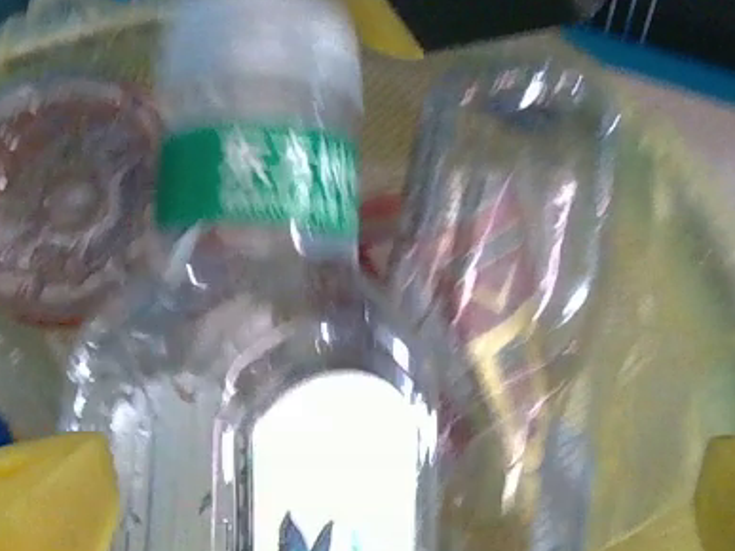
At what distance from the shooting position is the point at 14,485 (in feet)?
0.26

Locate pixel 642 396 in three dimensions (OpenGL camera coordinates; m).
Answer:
(0.073, -0.032, -0.196)

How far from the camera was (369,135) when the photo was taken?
28.0cm

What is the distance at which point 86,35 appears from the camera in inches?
9.35

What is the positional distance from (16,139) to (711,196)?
0.559 feet

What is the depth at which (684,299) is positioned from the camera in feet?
0.63

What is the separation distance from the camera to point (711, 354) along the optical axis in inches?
7.11

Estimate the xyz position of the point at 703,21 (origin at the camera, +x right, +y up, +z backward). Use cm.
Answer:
(31.5, 23.6, -65.9)

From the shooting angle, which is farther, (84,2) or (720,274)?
(84,2)

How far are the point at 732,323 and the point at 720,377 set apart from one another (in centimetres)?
1.3

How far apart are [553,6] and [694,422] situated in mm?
108

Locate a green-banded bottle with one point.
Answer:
[259, 177]

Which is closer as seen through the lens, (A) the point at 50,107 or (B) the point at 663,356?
(A) the point at 50,107

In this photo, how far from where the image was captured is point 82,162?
0.16 metres

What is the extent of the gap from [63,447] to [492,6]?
10.1cm

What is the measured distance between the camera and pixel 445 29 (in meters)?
0.14

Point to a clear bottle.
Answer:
[519,263]

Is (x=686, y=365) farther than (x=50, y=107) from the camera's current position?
Yes

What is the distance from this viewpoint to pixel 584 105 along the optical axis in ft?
0.69
